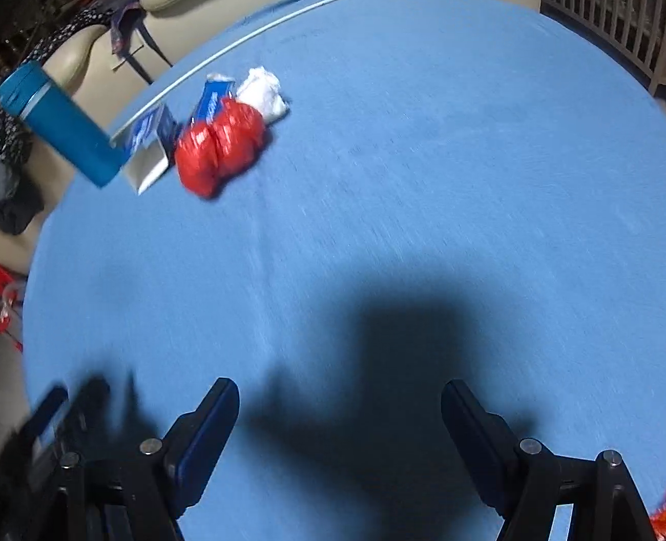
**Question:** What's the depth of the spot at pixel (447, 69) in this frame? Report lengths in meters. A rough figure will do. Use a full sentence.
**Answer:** The depth of the spot at pixel (447, 69) is 0.24 m.

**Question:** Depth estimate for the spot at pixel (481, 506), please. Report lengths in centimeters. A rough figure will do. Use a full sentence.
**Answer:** The spot at pixel (481, 506) is at a depth of 10 cm.

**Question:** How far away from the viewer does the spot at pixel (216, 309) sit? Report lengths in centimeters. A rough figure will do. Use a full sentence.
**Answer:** Looking through the camera, the spot at pixel (216, 309) is about 19 cm away.

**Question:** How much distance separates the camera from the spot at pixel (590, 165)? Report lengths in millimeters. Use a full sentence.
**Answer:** From the lens, the spot at pixel (590, 165) is about 158 mm away.

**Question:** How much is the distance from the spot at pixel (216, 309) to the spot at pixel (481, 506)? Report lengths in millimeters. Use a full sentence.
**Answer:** distance from the spot at pixel (216, 309) to the spot at pixel (481, 506) is roughly 187 mm

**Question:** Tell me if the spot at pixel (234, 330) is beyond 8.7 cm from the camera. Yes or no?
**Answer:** Yes.

